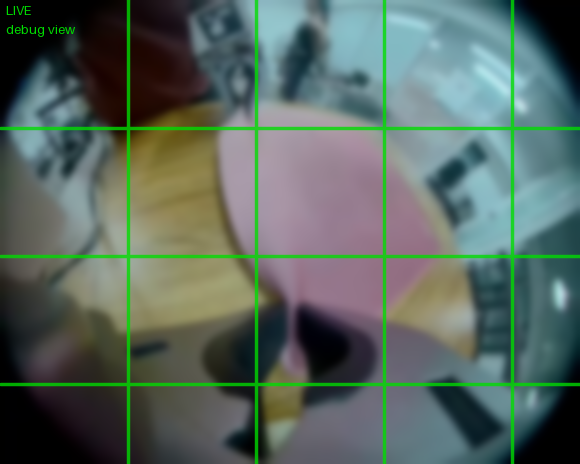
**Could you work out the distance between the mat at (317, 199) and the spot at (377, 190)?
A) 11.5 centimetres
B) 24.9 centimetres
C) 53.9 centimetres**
A)

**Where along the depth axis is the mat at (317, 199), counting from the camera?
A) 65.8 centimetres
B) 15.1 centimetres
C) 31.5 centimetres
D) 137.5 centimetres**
B)

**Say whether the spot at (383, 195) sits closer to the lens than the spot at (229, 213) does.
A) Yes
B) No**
B)

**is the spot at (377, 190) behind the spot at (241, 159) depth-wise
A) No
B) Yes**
B)

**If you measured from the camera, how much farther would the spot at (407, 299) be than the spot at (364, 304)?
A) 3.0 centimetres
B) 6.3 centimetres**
A)

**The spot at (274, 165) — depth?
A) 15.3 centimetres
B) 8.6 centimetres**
A)

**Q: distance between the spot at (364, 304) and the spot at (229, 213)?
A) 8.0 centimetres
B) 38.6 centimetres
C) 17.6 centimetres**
C)

